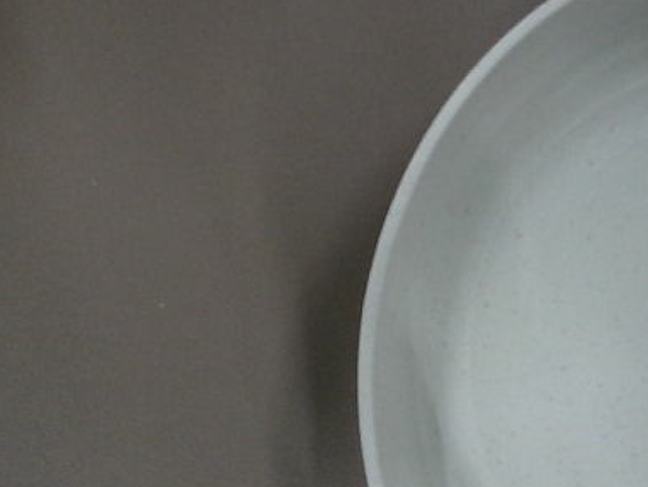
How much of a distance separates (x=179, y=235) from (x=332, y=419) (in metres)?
0.055

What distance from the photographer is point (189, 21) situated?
0.186 m

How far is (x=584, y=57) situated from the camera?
173 mm

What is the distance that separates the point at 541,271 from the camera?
7.30 inches

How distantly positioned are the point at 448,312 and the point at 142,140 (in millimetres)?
81

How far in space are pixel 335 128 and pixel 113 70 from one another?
0.053 m

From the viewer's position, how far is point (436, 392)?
0.595ft

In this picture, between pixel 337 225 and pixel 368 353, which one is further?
pixel 337 225

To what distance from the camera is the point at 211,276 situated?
7.33 inches

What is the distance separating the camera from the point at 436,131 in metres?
0.160

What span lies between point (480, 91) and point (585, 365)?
72 mm

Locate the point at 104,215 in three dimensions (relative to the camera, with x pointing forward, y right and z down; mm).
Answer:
(186, -50, -7)

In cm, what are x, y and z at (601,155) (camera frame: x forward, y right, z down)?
(18.5, 6.7, -2.1)

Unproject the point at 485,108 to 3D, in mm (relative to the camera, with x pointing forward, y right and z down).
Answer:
(165, 34, -29)

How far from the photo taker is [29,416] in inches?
7.29

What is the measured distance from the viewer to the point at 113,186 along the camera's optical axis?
0.186 m

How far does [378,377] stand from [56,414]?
7.4 centimetres

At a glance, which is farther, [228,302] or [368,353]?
[228,302]

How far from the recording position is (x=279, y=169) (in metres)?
0.186

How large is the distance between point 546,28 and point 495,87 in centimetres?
1.7
